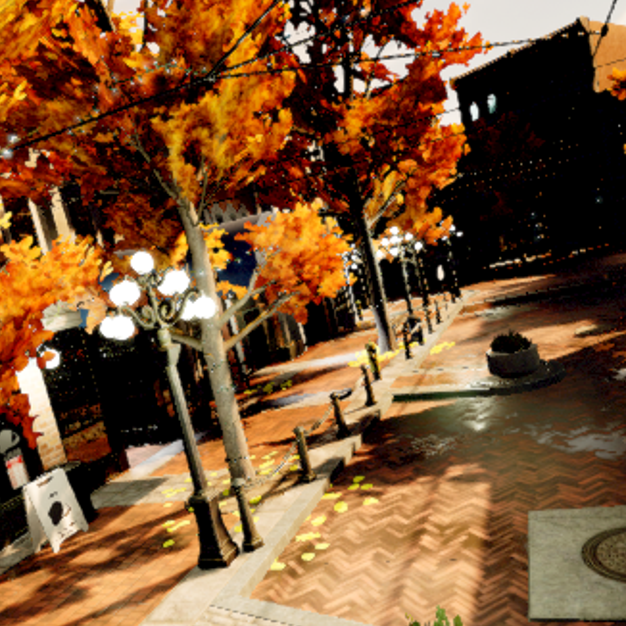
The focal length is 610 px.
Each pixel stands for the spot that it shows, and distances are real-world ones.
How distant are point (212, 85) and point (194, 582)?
649 cm

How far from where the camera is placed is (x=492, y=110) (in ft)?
154

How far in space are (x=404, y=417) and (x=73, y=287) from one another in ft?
25.8

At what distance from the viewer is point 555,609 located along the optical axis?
508 centimetres

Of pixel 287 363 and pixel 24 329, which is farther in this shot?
pixel 287 363

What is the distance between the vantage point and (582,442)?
8.68 metres

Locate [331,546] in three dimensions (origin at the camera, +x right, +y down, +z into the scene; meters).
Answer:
(0.22, 2.81, 7.18)

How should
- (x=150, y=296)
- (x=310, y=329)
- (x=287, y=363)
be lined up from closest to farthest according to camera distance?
1. (x=150, y=296)
2. (x=287, y=363)
3. (x=310, y=329)

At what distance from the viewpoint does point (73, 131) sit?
27.6 ft

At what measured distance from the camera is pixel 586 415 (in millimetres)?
9751

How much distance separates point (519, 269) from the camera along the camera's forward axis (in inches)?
1560

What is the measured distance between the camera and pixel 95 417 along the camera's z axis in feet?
38.0

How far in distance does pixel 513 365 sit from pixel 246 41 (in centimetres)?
793

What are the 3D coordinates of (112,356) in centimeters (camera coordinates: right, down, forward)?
(-448, 101, 1366)

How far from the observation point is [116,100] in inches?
298

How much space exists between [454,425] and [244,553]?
4.98m

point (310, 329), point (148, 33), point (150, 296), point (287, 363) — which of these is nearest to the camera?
point (150, 296)

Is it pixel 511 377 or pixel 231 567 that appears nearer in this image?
pixel 231 567

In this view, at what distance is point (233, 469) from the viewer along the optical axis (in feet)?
30.4

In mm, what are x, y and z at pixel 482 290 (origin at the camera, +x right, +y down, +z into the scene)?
(8742, -1016, 31834)

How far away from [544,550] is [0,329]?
17.5 feet

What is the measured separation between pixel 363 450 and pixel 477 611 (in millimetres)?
5199

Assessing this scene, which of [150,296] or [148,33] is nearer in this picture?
[150,296]
